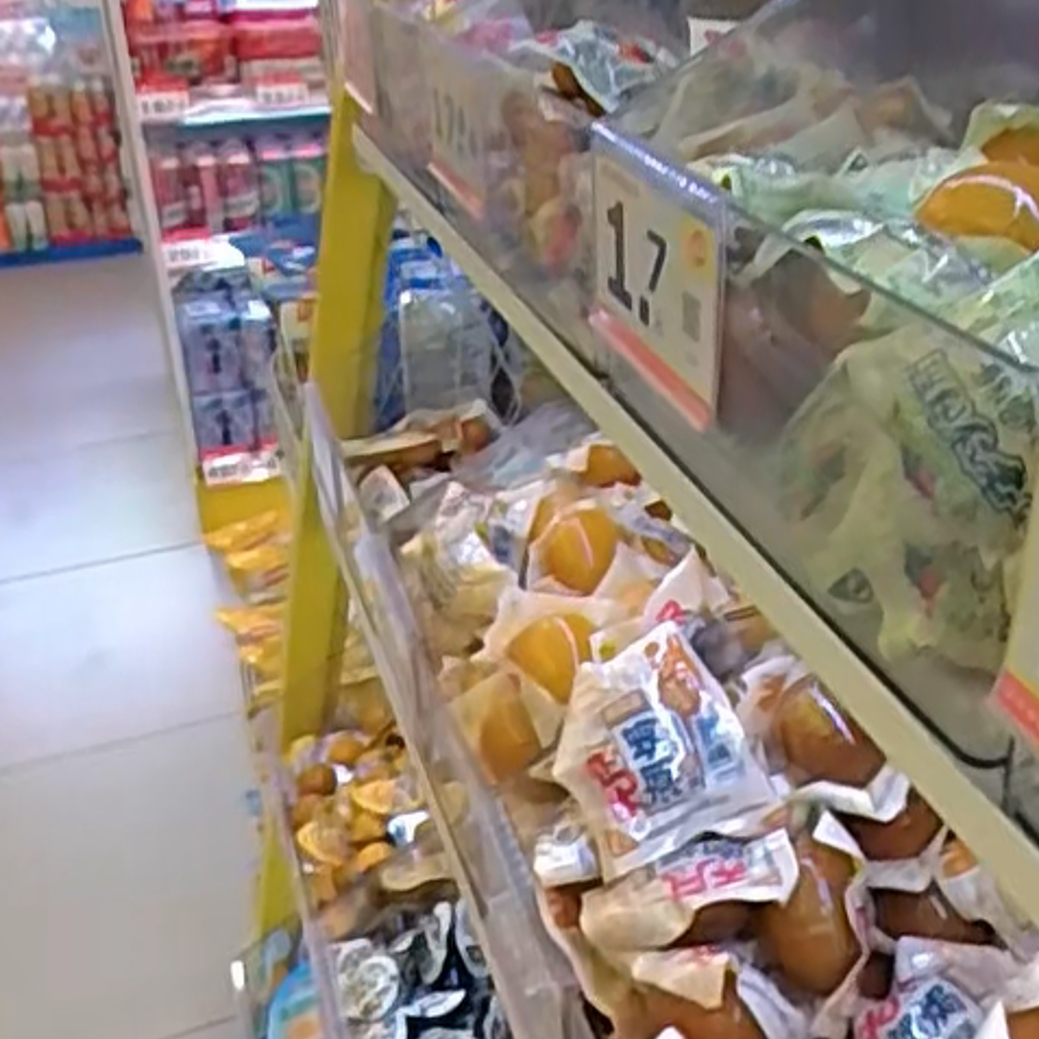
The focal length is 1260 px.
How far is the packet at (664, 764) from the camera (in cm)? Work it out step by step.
Endpoints: (588, 663), (684, 845)
Physical size: about 7.0 cm
Size in pixels = sqrt((684 - 588)^2 + (845 - 663)^2) = 206 px
Distance = focal length * physical size / size in pixels = 1260 * 7.0 / 206 = 42.8 cm
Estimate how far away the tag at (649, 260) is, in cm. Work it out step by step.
Endpoints: (598, 128), (703, 430)
Physical size: about 9.2 cm
Size in pixels = sqrt((703 - 598)^2 + (430 - 128)^2) = 320 px
Distance = focal length * physical size / size in pixels = 1260 * 9.2 / 320 = 36.2 cm
